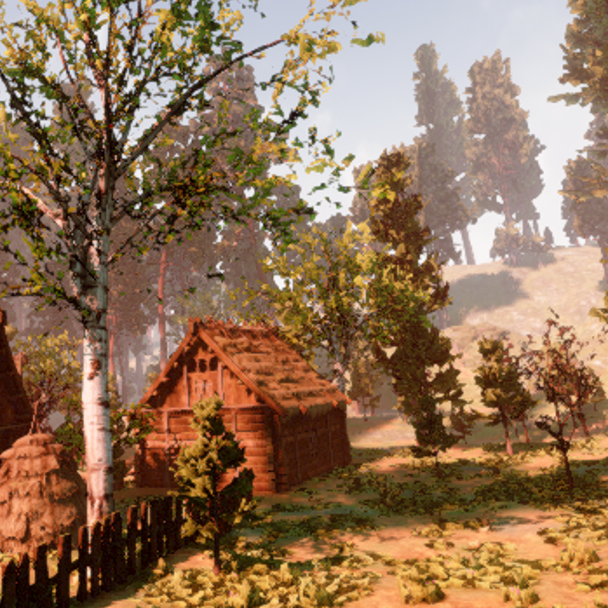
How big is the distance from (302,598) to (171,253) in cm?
6624

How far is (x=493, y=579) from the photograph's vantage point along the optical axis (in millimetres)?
10926

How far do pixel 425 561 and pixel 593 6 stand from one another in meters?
64.8

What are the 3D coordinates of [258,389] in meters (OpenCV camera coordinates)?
(-2.26, 3.77, 25.85)

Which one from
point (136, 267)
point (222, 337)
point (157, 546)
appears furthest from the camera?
point (136, 267)

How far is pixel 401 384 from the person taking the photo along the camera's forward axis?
126 feet

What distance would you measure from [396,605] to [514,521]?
9.15 meters

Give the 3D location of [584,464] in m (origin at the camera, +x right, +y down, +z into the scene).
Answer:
(11.30, 6.41, 25.22)

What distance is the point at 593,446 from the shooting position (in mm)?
31571

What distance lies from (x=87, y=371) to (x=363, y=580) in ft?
24.1

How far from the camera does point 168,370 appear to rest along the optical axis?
28.1 meters

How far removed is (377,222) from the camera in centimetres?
4756

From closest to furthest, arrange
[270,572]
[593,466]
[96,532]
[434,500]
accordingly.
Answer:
[96,532]
[270,572]
[434,500]
[593,466]

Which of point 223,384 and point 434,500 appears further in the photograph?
point 223,384

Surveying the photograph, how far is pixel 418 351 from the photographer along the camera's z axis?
3650cm

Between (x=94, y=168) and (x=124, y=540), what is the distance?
9.60m

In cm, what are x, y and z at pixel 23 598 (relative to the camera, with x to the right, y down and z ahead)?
(-451, 463, 888)

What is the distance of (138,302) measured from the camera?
7346 centimetres

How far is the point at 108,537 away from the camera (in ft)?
37.7

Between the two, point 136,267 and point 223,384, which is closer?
point 223,384

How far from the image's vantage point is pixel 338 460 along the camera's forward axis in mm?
31649

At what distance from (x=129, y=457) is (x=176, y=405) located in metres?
20.4

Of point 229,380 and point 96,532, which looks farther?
point 229,380
